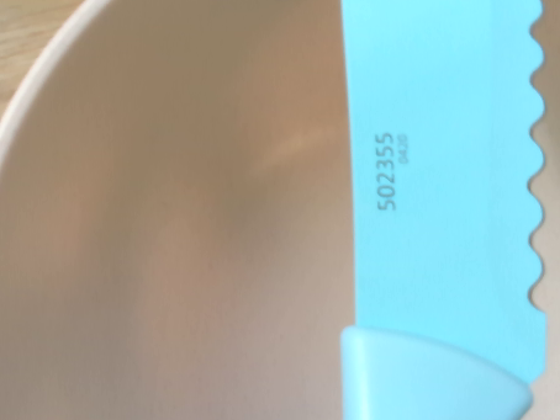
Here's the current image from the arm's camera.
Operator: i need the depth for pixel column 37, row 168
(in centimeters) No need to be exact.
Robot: 16 centimeters.
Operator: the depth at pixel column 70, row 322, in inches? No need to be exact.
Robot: 7 inches.
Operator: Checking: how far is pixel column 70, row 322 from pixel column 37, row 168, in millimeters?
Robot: 39 millimeters.
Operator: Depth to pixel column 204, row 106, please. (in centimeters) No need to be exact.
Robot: 20 centimeters.
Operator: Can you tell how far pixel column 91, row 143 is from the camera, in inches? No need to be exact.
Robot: 7 inches.
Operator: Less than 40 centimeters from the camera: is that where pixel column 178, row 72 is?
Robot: Yes.
